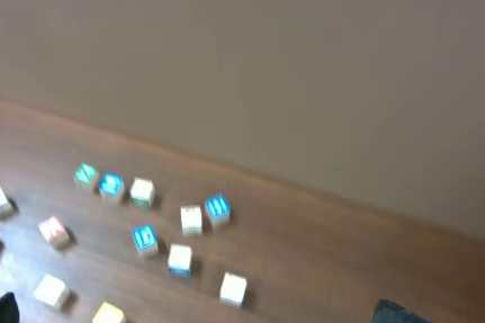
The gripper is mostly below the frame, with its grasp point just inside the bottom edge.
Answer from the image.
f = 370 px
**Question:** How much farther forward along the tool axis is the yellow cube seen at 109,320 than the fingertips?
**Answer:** About 0.284 meters along the axis.

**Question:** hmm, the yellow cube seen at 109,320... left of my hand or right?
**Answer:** Left, no doubt.

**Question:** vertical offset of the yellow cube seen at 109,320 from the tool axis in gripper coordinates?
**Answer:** It's 0.287 meters down.

